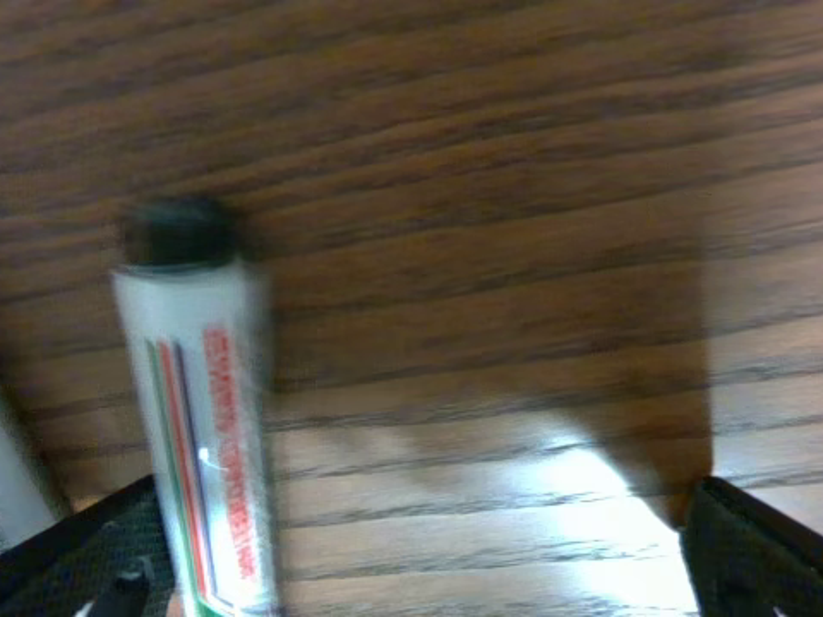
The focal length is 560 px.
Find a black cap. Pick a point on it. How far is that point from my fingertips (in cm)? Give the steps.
Where the fingertips would meet: pixel (425, 506), depth ≈ 9.5 cm
Black cap: pixel (177, 228), depth ≈ 7.9 cm
Forward = object depth - fingertip depth = 7.9 - 9.5 = -1.6 cm
Right of the fingertips ≈ -3.5 cm
Down from the fingertips ≈ -4.5 cm
Straight-line distance = √(forward² + right² + down²) = √((-1.6)² + (-3.5)² + (-4.5)²) = 5.9 cm
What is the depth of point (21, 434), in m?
0.09
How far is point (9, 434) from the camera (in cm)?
8.8
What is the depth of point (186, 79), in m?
0.07
